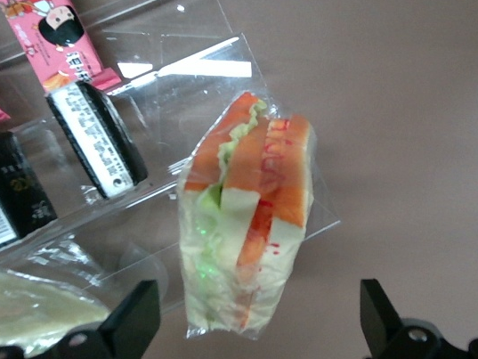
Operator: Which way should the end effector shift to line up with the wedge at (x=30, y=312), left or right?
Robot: left
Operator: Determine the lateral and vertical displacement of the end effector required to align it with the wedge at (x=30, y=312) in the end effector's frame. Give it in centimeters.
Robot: left: 12.5cm; down: 2.7cm
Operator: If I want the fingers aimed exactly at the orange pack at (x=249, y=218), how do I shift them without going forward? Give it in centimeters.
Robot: left: 0.5cm; up: 3.2cm
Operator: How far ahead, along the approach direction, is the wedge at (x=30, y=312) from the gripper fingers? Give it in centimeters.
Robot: 2.1cm
